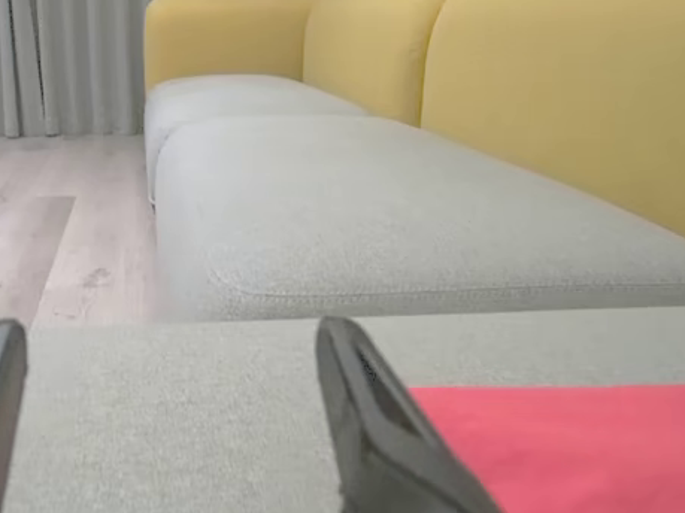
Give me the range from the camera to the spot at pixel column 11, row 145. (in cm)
326.7
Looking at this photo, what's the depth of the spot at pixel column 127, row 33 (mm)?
3534
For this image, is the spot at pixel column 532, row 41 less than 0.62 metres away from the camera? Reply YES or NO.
NO
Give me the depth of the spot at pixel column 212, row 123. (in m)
1.523
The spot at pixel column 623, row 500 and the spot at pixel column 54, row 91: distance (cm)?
371.0
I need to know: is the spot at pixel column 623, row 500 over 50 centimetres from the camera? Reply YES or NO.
NO
